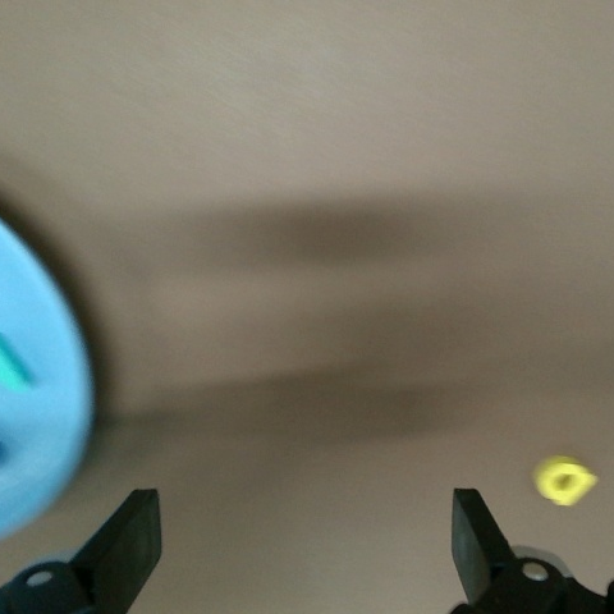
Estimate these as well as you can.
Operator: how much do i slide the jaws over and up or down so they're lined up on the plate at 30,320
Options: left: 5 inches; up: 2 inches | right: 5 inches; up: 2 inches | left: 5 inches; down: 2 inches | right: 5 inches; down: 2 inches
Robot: left: 5 inches; up: 2 inches
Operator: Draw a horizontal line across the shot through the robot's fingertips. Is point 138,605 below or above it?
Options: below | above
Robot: below
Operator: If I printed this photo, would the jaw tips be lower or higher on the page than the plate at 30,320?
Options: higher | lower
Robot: lower
